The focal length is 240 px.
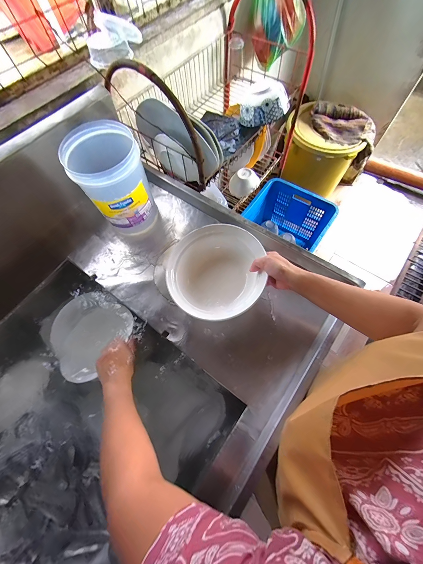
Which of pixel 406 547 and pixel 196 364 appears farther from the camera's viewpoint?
pixel 196 364

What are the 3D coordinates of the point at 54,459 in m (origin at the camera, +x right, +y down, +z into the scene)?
(-0.311, 0.350, 0.465)

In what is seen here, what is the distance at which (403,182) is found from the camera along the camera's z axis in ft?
5.432

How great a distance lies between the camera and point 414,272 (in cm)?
142.5

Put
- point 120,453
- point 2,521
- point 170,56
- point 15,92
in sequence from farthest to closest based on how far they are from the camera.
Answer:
point 170,56, point 15,92, point 2,521, point 120,453

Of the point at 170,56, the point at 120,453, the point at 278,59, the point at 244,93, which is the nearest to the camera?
the point at 120,453

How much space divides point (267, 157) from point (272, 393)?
1087mm

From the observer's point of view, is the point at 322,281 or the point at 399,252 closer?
the point at 322,281

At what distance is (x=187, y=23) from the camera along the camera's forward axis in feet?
2.371

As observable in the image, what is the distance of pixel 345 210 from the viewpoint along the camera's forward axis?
1730 mm

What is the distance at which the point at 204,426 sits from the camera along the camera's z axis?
22.31 inches

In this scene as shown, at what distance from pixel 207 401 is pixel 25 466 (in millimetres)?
390

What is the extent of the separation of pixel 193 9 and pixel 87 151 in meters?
0.652

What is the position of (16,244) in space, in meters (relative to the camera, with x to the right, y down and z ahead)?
(-0.567, -0.111, 0.686)

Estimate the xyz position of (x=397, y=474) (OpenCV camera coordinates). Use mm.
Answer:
(130, 135, 165)

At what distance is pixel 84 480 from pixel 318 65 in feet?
6.850

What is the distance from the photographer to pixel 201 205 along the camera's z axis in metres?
0.685

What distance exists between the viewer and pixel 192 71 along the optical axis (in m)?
0.829

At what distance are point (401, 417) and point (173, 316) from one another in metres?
0.453

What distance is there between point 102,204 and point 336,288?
0.545 m

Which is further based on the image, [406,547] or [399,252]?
[399,252]

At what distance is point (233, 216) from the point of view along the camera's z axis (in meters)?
0.649

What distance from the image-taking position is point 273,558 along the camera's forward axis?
5.94 inches
